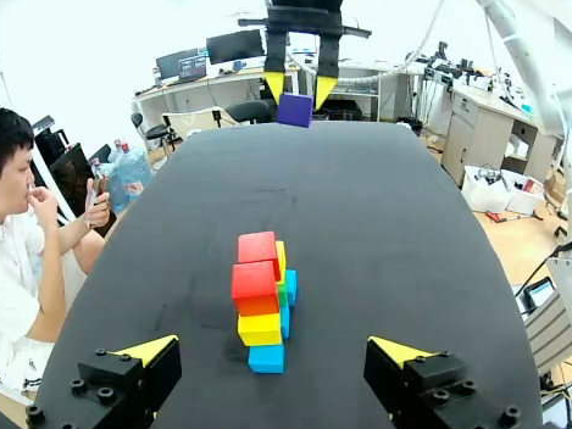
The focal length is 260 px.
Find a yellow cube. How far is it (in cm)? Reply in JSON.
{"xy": [261, 329], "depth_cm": 18.5}
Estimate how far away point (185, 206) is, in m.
0.459
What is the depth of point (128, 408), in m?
0.054
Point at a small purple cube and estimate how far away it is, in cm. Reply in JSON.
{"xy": [296, 107], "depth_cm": 20.9}
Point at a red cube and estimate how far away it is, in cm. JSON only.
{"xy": [255, 295], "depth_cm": 17.5}
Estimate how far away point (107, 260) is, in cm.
38.3
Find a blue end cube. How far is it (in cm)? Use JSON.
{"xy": [266, 360], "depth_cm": 22.3}
